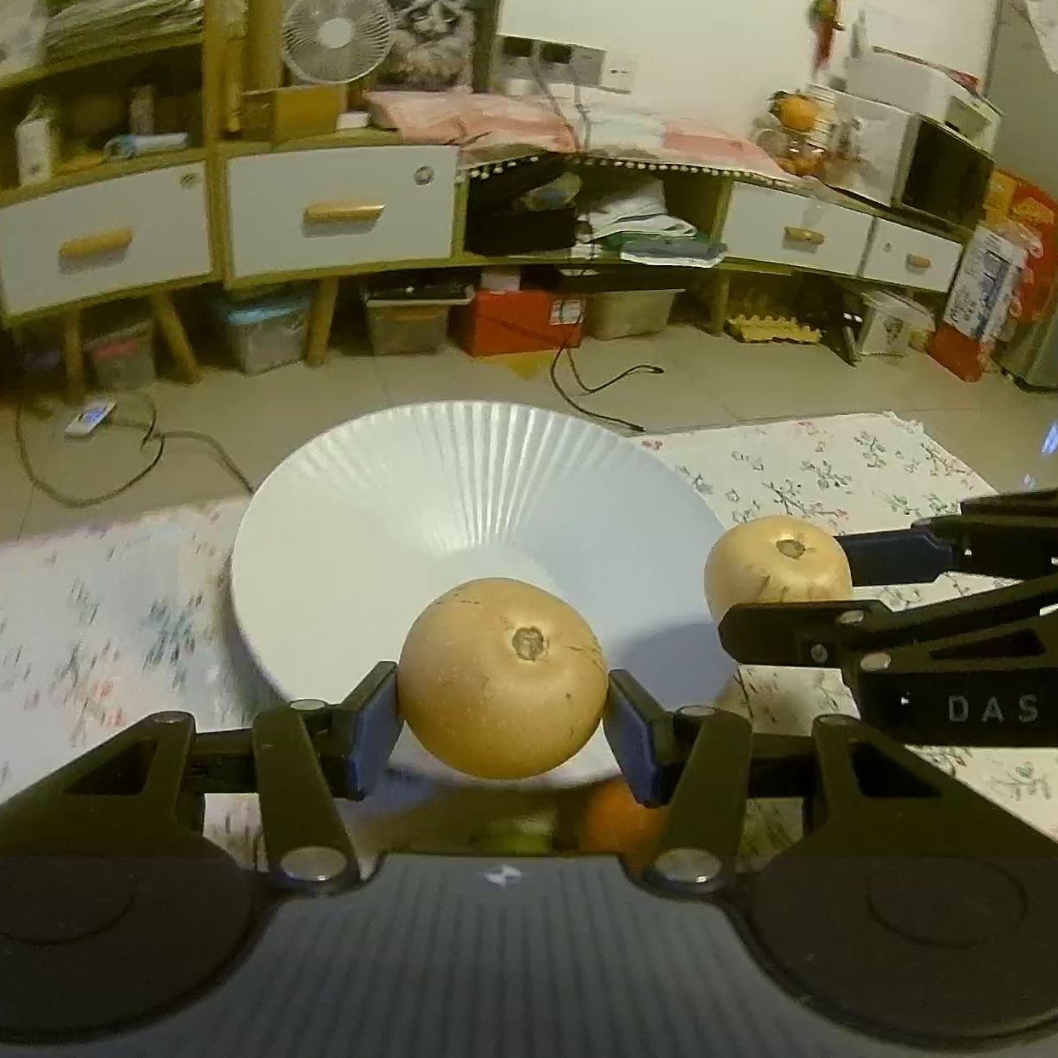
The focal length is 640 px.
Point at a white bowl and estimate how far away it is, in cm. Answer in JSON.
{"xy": [437, 496], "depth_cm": 30.8}
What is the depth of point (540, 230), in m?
0.99
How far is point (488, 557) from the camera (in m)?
0.30
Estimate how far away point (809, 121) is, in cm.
114.6
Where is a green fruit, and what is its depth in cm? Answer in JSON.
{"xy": [523, 833], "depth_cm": 20.3}
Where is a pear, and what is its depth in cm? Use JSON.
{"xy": [503, 679], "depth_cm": 13.4}
